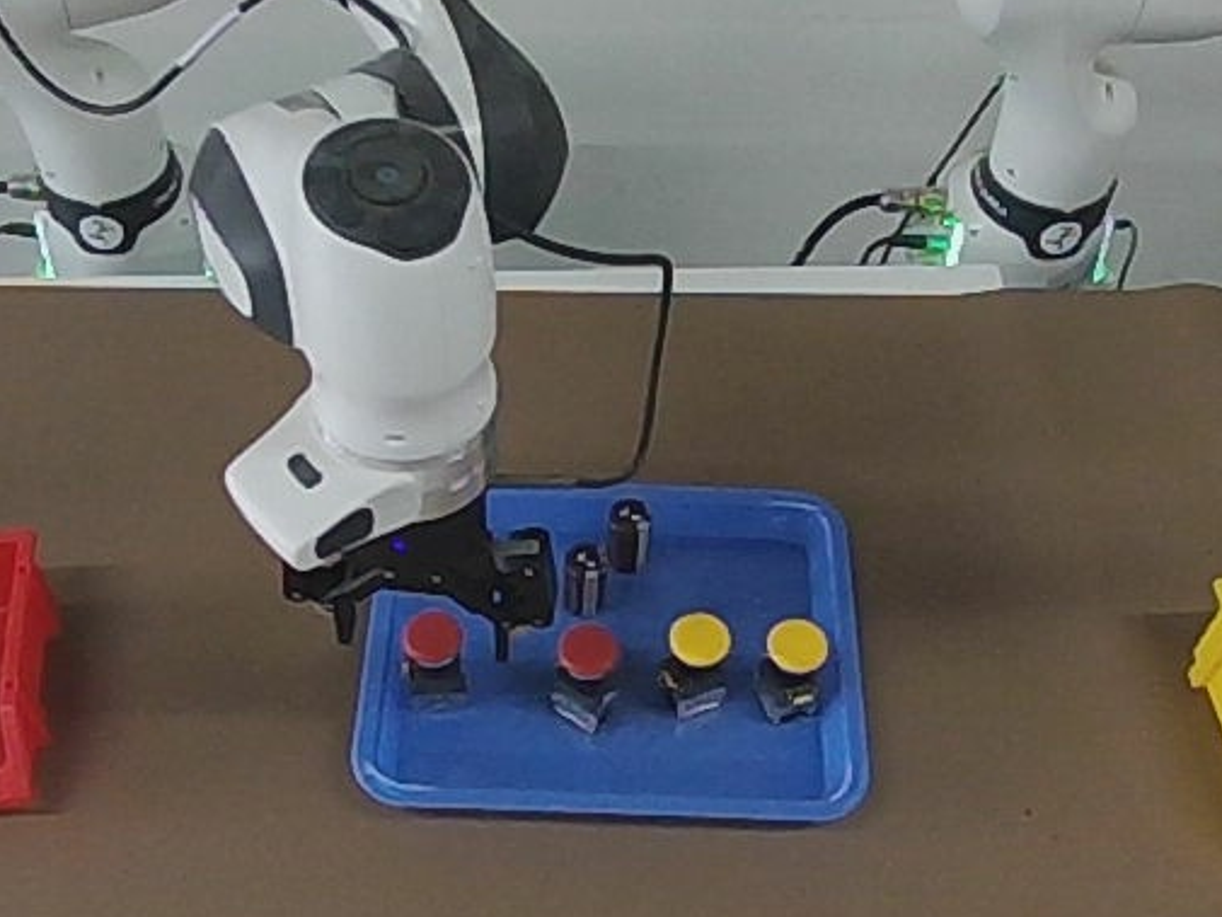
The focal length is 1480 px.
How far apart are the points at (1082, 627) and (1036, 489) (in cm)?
12.6
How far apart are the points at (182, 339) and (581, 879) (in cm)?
56.6
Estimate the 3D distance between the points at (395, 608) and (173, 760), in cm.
18.0
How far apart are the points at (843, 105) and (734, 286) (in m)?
0.733
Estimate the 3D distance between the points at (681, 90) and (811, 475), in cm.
88.0
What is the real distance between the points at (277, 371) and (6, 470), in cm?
21.8
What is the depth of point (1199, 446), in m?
1.147
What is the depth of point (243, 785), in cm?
96.9
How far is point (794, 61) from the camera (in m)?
1.812
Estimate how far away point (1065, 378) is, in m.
1.186
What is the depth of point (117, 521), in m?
1.095
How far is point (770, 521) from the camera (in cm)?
109.6
